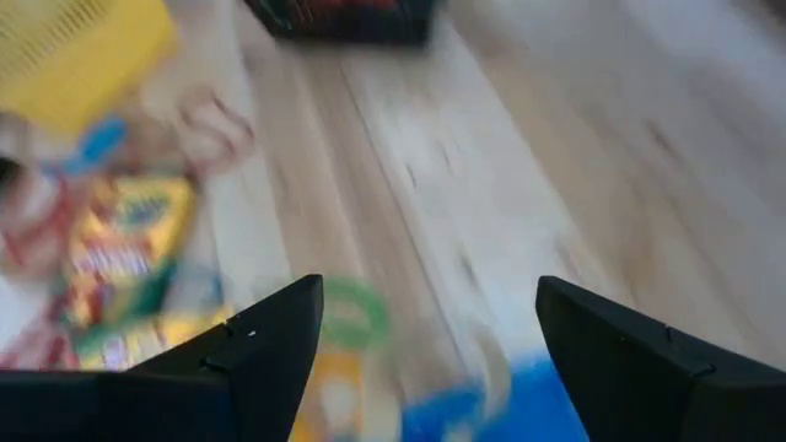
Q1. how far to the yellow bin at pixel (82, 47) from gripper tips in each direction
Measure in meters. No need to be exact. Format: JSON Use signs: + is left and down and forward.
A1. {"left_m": 0.24, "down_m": -0.08, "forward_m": 0.23}

